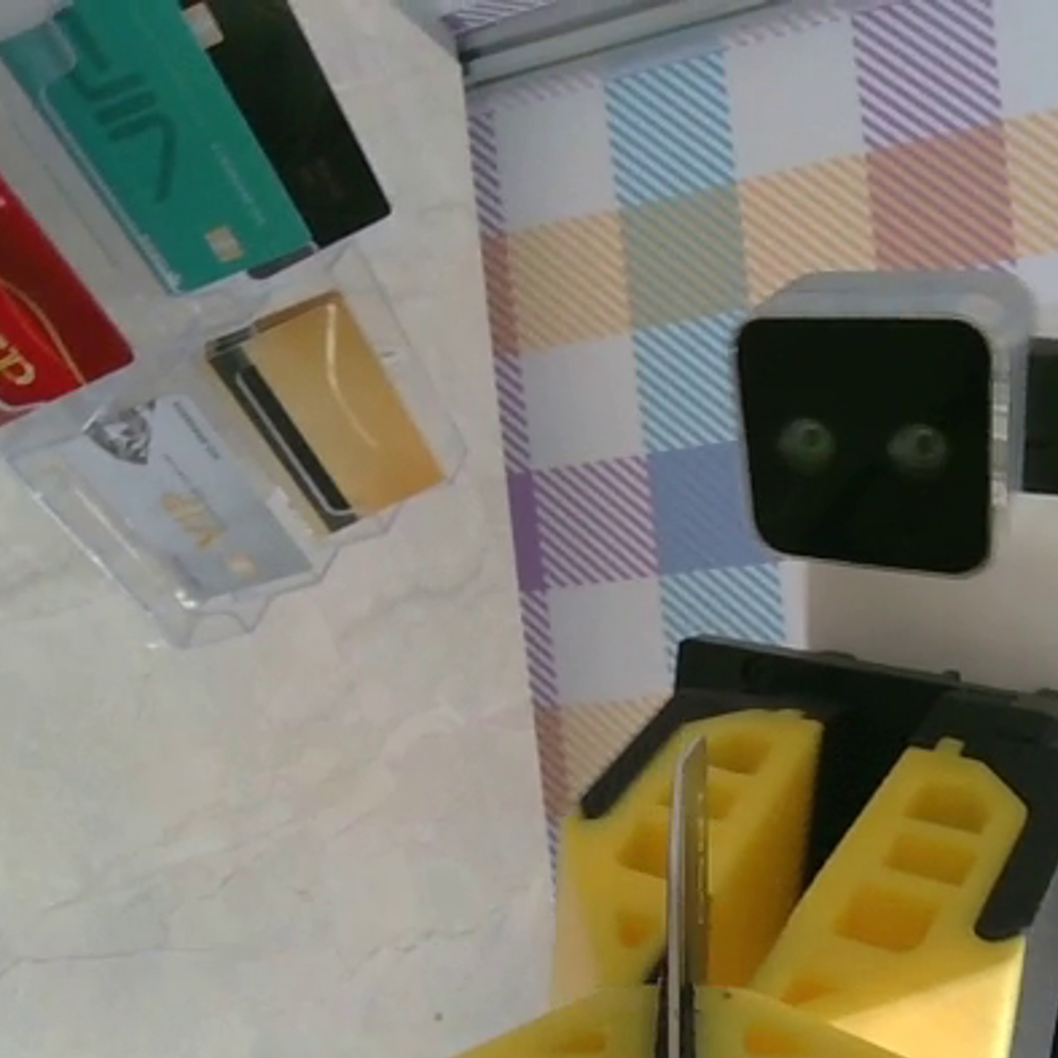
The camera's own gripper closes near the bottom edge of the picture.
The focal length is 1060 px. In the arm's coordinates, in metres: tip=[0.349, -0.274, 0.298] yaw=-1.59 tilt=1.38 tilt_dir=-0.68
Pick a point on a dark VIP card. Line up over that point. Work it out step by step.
Dark VIP card: at (259, 46)
Where the gripper would land: left of the picture
Gap right in the picture ≈ 0.074 m
Gap up in the picture ≈ 0.297 m
Picture right, in the arm's axes = (cos(yaw), sin(yaw)) = (cos(-1.59), sin(-1.59)) = (-0.019, -1.000)
Picture up, in the arm's axes = (-sin(yaw), cos(yaw)) = (1.000, -0.019)
Move = gap right × picture right + gap up × picture up = 0.074 × (-0.019, -1.000) + 0.297 × (1.000, -0.019) = (0.296, -0.080) m
Goal = tip + move = (0.349, -0.274) + (0.296, -0.080) = (0.645, -0.354) m
Length of the move = √(0.296² + (-0.080)²) = 0.307 m
Lined up before the move (within 0.02 m)? 0.307 ≥ 0.02, so no
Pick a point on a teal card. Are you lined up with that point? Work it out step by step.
Teal card: at (122, 73)
Where the gripper would land: left of the picture
Gap right in the picture ≈ 0.059 m
Gap up in the picture ≈ 0.279 m
Picture right, in the arm's axes = (cos(yaw), sin(yaw)) = (cos(-1.59), sin(-1.59)) = (-0.019, -1.000)
Picture up, in the arm's axes = (-sin(yaw), cos(yaw)) = (1.000, -0.019)
Move = gap right × picture right + gap up × picture up = 0.059 × (-0.019, -1.000) + 0.279 × (1.000, -0.019) = (0.278, -0.064) m
Goal = tip + move = (0.349, -0.274) + (0.278, -0.064) = (0.627, -0.338) m
Length of the move = √(0.278² + (-0.064)²) = 0.285 m
Lined up (within 0.02 m)? 0.285 ≥ 0.02, so no
